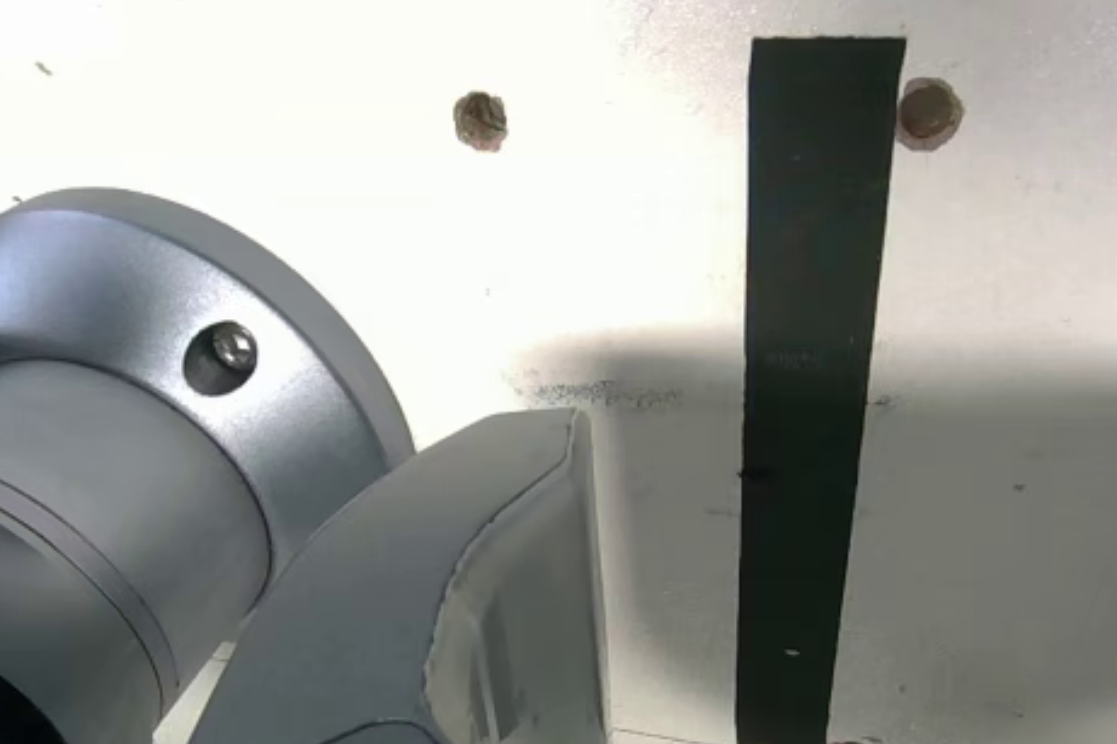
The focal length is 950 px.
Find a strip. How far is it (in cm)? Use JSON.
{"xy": [820, 93], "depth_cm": 12.9}
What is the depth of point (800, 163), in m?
0.135
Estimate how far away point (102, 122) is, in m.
0.162
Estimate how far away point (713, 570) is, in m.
0.187
